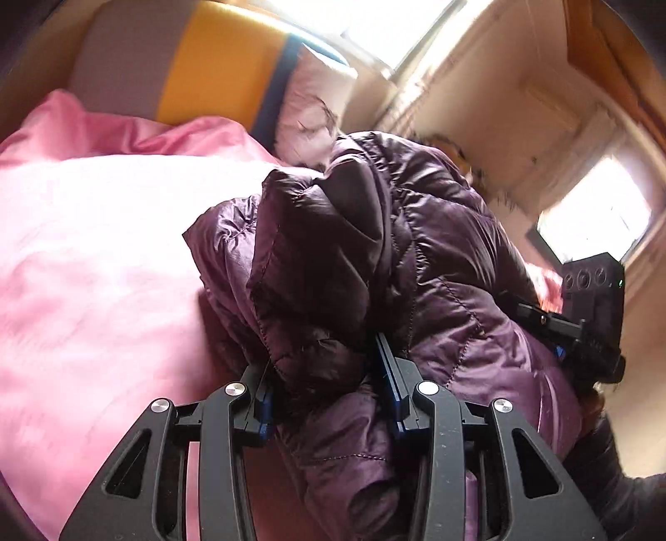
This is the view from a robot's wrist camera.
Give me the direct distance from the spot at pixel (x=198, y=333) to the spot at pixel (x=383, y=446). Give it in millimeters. Somewhere around 158mm.
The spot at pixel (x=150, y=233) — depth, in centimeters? The spot at pixel (x=150, y=233) sits about 20cm away.
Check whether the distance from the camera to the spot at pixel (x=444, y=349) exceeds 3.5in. Yes.
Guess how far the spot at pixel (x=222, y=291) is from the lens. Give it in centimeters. The camera is 14cm from the spot at pixel (x=222, y=291).
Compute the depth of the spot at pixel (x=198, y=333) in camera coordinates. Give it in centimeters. 18cm from the camera.
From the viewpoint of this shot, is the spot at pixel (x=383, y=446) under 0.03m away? No.
